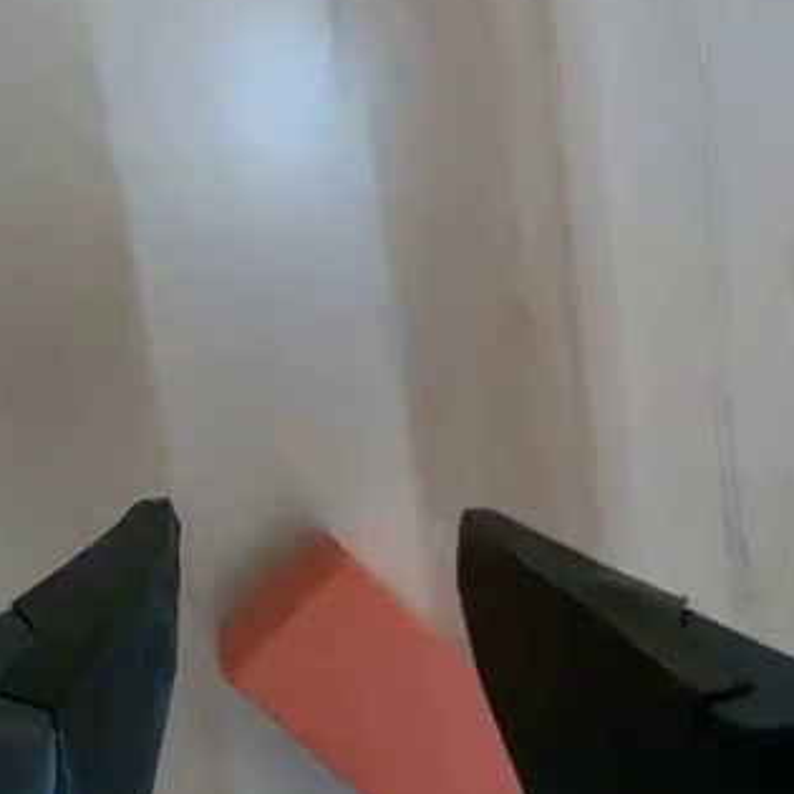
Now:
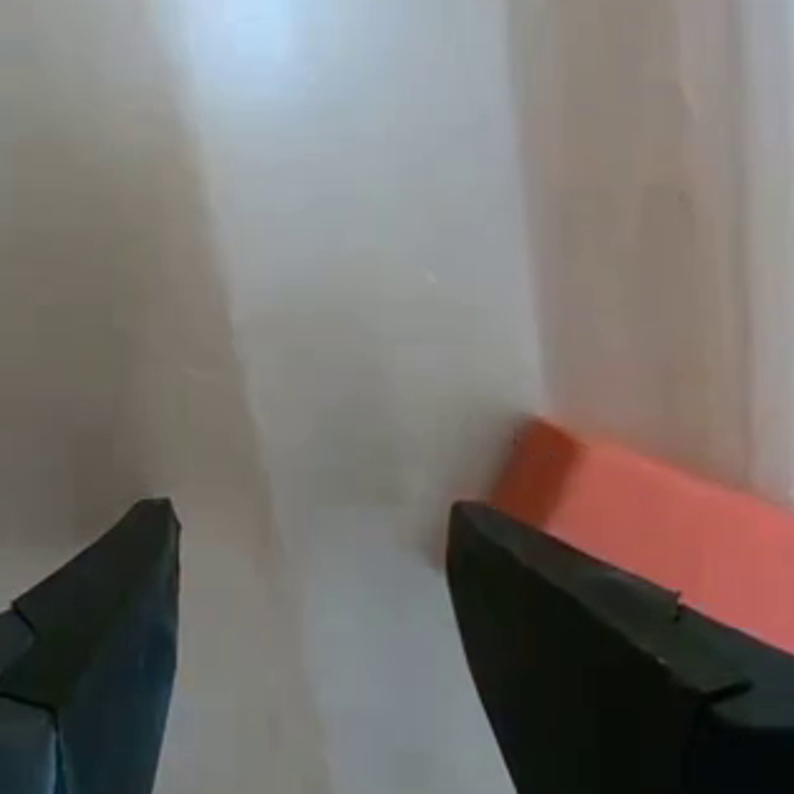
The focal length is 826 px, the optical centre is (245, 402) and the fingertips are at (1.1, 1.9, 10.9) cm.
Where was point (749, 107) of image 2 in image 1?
[576, 233]
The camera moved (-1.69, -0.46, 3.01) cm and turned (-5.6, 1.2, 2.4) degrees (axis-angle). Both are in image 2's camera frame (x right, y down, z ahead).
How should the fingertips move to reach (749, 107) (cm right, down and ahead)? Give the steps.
In image 1: (576, 233)
Lens distortion: small
Without the rotation = (576, 233) rotated by (5.6, -1.2, -2.4) degrees = (555, 135)
Disparity in x = 555 - 749 = -194 px
Pixels from centre = 555 - 245 = 310 px
Depth = (focal length * move right - pixels from centre * move ahead) / disparity = (826 * (-1.69) - 310 * 3.01) / (-194) = (-1395.94 - 933.1) / (-194) = -2329.04 / (-194) = 12.0 cm
Right of the camera = (x - centre x) * depth / focal length = (749 - 245) * 12.0 / 826 = 7.3 cm
Down from the camera = (y - centre y) * depth / focal length = (107 - 402) * 12.0 / 826 = -4.3 cm
From the fingertips = (right, down, depth) - fingertips = (7.3, -4.3, 12.0) - (1.1, 1.9, 10.9) = (6.2, -6.2, 1.1) cm
If I closed now, would that point be between the fingertips? no
